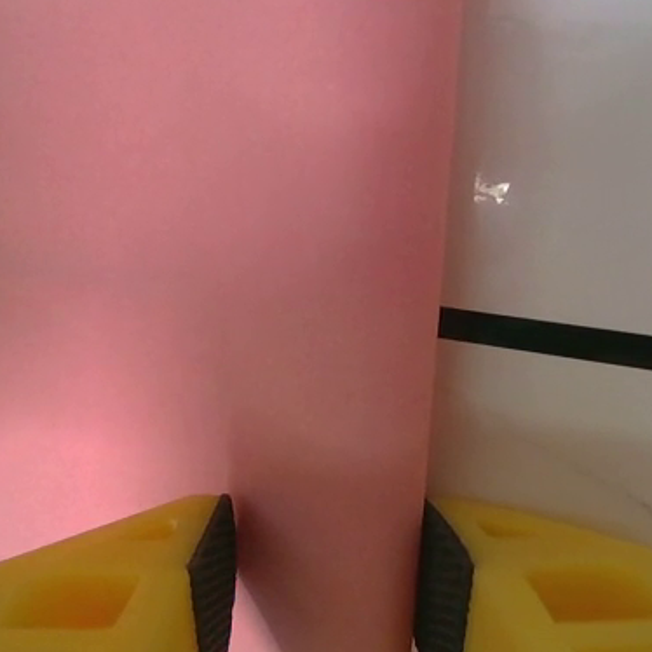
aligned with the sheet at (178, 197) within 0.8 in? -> No
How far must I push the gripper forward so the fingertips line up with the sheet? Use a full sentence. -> To be level with the sheet, the gripper must still advance 0.7 in.
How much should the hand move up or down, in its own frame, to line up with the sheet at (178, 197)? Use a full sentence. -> In gripper coordinates, the vertical correction needed to align with the sheet at (178, 197) is 1.6 in up.
